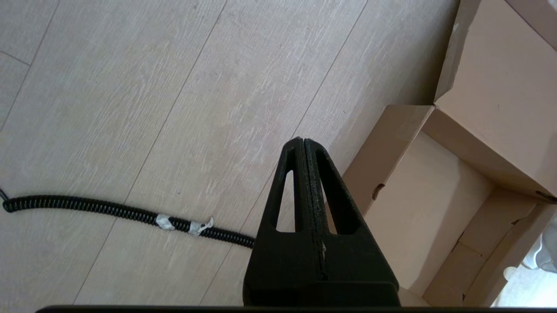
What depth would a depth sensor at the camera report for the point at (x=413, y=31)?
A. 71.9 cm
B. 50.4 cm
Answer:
B
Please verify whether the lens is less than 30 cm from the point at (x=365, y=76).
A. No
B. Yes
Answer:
A
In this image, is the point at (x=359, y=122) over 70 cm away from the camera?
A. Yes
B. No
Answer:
B
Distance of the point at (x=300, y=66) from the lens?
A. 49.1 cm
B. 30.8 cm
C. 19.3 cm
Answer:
A
